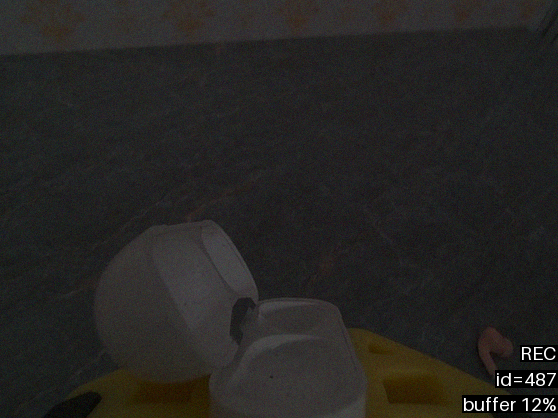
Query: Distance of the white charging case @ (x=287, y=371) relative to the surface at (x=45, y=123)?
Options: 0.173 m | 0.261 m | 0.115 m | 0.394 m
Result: 0.394 m
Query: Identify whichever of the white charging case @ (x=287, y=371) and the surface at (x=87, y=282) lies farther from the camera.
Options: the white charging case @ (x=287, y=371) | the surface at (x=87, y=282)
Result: the surface at (x=87, y=282)
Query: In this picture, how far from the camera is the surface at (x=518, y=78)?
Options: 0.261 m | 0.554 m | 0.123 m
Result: 0.554 m
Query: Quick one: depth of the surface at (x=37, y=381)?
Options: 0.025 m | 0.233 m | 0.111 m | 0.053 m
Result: 0.233 m
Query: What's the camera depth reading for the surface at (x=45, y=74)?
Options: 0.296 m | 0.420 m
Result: 0.420 m
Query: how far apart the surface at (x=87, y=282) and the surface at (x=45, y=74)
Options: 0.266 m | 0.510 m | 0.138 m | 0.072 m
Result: 0.266 m
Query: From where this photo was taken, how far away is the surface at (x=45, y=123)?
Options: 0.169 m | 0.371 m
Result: 0.371 m
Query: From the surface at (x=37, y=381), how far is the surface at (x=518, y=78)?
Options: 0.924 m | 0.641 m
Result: 0.641 m
